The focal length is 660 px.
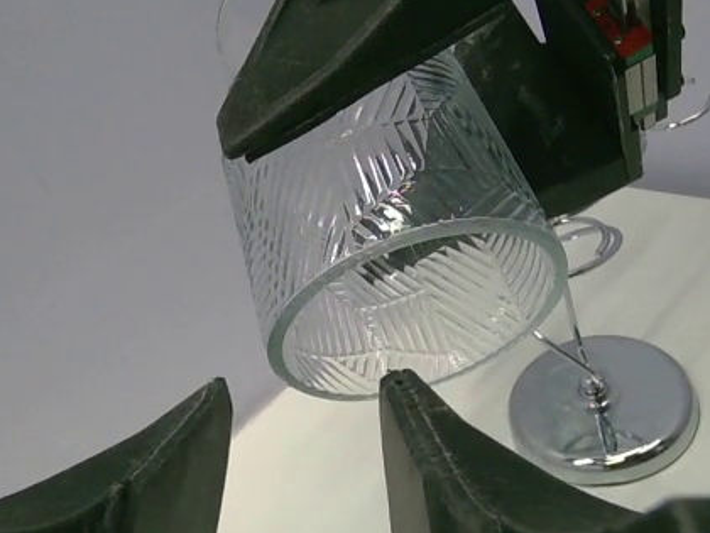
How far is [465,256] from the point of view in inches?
5.89

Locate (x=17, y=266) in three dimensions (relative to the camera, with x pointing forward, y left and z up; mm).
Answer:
(549, 287, 0)

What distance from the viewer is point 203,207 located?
64.2 cm

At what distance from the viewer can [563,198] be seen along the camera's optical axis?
0.636 ft

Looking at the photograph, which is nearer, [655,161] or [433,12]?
[433,12]

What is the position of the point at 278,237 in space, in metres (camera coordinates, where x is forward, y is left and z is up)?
(0.142, 0.017, 0.006)

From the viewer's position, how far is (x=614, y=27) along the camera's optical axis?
159 millimetres

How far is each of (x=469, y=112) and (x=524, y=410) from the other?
0.465m

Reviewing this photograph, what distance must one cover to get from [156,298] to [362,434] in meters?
0.239

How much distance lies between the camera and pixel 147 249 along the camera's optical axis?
617mm

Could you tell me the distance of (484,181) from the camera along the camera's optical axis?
0.135 metres

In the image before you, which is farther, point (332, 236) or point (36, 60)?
point (36, 60)

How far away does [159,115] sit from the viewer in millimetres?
597

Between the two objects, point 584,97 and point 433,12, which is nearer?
point 433,12

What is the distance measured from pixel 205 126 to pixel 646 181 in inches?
20.44

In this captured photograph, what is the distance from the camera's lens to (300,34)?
142mm

